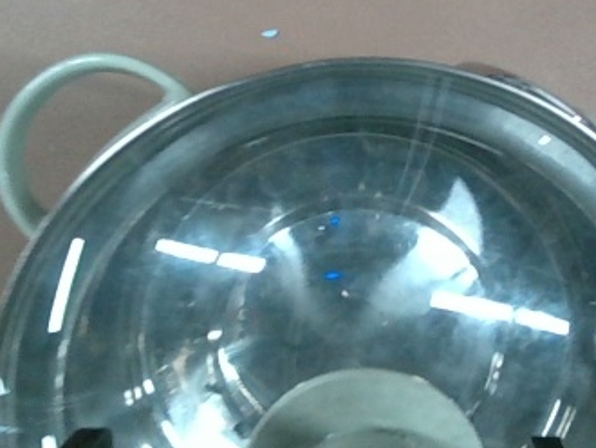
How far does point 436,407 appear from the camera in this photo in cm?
18.4

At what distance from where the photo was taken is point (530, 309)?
303 millimetres

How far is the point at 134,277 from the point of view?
25.1 cm

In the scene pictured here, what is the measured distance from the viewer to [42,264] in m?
0.221

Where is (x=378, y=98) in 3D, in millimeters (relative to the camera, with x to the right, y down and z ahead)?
(25, -39, 214)

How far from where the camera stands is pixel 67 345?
0.237 m

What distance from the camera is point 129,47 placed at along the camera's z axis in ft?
1.132

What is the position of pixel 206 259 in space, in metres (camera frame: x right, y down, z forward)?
(-0.036, 0.014, 0.285)

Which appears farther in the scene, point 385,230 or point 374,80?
point 385,230

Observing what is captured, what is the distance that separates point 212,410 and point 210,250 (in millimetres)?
73

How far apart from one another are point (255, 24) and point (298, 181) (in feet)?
0.306

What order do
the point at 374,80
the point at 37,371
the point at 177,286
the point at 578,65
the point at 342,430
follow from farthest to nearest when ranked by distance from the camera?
the point at 578,65, the point at 177,286, the point at 37,371, the point at 374,80, the point at 342,430

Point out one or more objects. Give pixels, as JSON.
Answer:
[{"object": "glass lid", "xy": [360, 308]}]

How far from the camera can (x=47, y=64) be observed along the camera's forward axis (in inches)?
13.72

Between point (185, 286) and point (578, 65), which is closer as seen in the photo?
point (185, 286)

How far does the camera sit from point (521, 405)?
30.9 cm

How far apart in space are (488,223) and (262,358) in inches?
4.60

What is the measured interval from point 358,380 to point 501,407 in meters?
0.155
